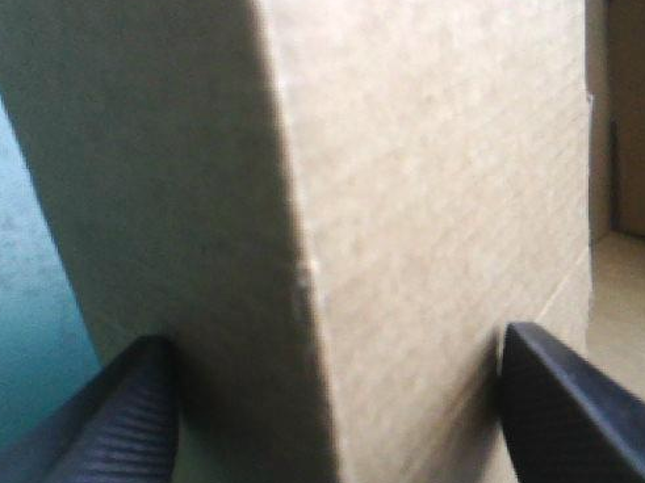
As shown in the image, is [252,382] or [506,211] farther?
[506,211]

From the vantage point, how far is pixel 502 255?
123 mm

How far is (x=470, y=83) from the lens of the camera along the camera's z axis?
10.3 cm

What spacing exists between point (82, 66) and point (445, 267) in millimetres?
65

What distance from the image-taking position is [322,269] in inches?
3.07

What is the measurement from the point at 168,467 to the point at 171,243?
4.1 cm

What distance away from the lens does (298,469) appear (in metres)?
0.096

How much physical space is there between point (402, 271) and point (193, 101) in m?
0.037

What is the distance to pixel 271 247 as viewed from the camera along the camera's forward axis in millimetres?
79

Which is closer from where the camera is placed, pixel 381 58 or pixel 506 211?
pixel 381 58

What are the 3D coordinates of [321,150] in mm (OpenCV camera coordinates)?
(0, -11, 75)

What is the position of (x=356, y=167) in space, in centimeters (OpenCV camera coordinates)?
(0.4, -0.9, 8.1)

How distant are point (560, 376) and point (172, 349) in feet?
0.210

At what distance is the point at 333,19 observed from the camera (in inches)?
2.89

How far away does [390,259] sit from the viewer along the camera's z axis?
0.090 m

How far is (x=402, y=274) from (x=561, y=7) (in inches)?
3.07

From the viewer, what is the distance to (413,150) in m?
0.091

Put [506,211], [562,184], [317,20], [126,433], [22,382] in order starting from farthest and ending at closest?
1. [22,382]
2. [562,184]
3. [506,211]
4. [126,433]
5. [317,20]

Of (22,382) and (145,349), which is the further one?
(22,382)

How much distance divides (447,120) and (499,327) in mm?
46

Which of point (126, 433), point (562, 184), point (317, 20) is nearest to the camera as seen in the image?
point (317, 20)

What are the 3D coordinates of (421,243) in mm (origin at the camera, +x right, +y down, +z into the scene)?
(15, 0, 96)

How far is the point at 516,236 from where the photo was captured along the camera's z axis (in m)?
0.128
